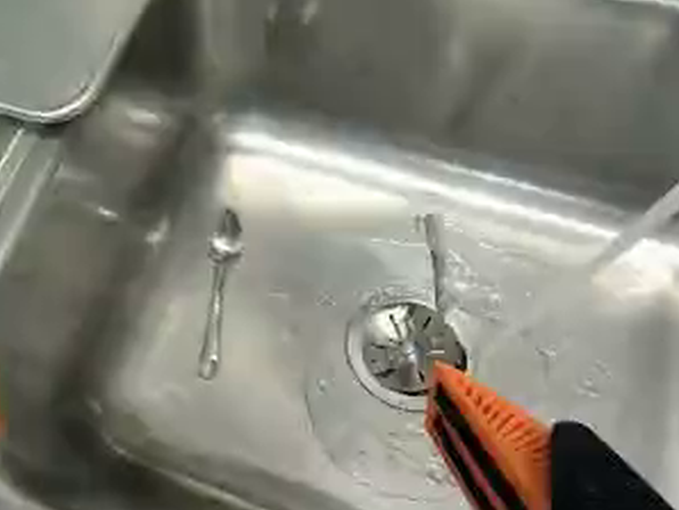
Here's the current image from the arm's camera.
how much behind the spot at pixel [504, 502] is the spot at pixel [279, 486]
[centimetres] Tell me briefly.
Just about 29.7 cm.

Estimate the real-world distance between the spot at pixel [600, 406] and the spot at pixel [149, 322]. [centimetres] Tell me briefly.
About 39.1 cm, straight-line.

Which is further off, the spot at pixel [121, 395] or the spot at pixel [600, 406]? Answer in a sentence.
The spot at pixel [600, 406] sits farther back.

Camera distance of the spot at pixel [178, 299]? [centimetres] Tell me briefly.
Looks like 48.3 cm.

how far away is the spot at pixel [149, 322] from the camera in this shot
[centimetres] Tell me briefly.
Looks like 46.3 cm.

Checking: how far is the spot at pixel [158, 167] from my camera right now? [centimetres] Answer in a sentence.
It's roughly 44.5 cm from the lens.

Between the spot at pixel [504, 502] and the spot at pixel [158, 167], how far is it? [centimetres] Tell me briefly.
~38.0 cm

